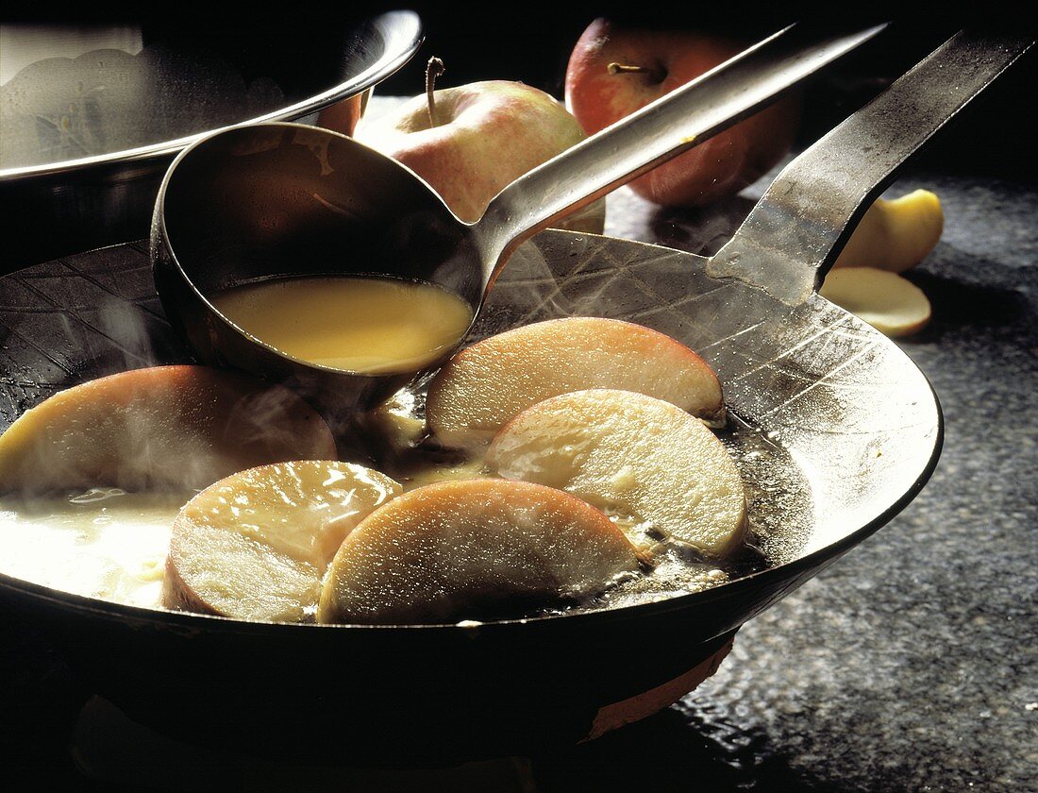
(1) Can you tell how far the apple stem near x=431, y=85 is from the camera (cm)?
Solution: It's 54.0 centimeters away.
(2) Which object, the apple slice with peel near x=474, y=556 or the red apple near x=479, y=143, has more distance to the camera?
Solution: Probably the red apple.
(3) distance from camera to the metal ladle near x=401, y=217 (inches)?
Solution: Depth: 16.5 inches.
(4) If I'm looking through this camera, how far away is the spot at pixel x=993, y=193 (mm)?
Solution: 658 millimeters from the camera.
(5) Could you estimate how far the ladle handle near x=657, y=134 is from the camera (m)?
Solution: Close to 0.417 meters.
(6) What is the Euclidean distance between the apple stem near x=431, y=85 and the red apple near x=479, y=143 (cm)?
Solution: Approximately 3.4 centimeters.
